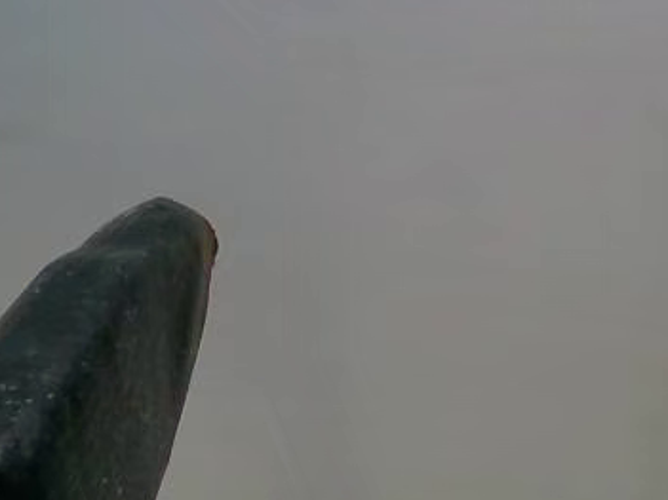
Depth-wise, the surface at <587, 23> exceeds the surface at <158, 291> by 329 millimeters.
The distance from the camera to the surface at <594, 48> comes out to 422 millimeters.
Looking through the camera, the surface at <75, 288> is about 76 millimeters away.
